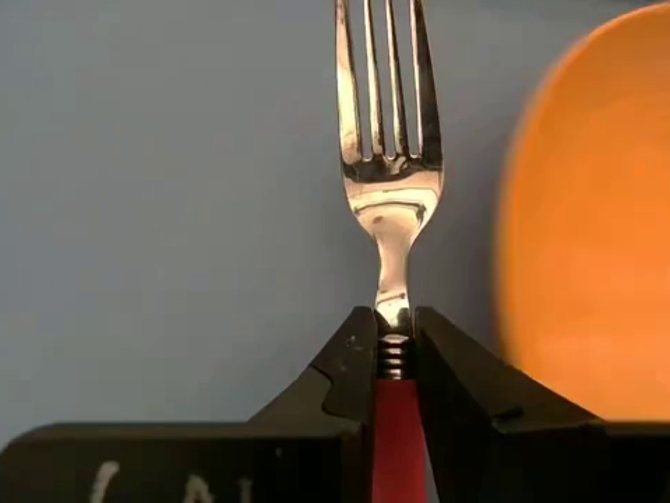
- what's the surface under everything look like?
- It's a plain, smooth grey-blue surface.
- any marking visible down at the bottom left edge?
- partial white lettering, cut off
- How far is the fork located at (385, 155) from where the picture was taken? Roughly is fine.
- about 11 cm
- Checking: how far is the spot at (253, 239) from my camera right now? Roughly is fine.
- about 14 cm
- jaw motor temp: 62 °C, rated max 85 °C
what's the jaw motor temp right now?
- The jaw motor is at 62 °C.
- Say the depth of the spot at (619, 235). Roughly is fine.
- about 16 cm
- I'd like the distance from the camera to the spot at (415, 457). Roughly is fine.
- about 9 cm
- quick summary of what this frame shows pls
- Black gripper jaws are on a shiny metal fork with a red handle, with part of an orange dish to the right.
